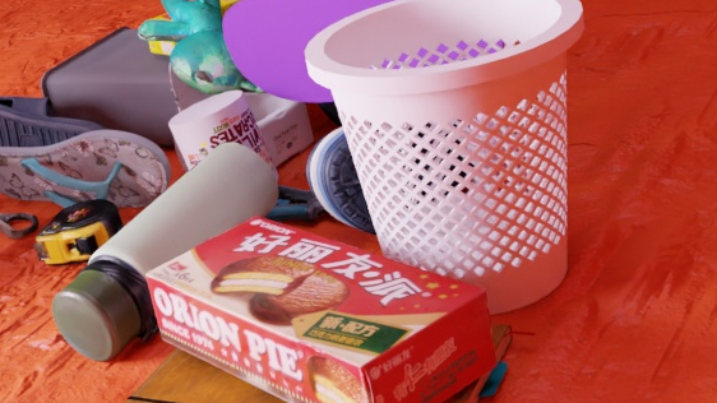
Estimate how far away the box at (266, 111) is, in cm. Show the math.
Edge pixels: (177, 138), (314, 138)
True size ≈ 14.2 cm
Size in the image = 314 - 177 = 137 px
Focal length ≈ 1170 px
Depth = focal length · true size / size in the image = 1170 · 14.2 / 137 = 121.3 cm
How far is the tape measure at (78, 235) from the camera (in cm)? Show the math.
Edge pixels: (44, 262), (109, 200)
True size ≈ 8.4 cm
Size in the image = √((109 - 44)² + (262 - 200)²) = 90 px
Depth = focal length · true size / size in the image = 1170 · 8.4 / 90 = 109.2 cm
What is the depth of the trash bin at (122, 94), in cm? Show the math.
Edge pixels: (47, 71), (179, 109)
True size ≈ 16.2 cm
Size in the image = √((179 - 47)² + (109 - 71)²) = 137 px
Depth = focal length · true size / size in the image = 1170 · 16.2 / 137 = 138.4 cm
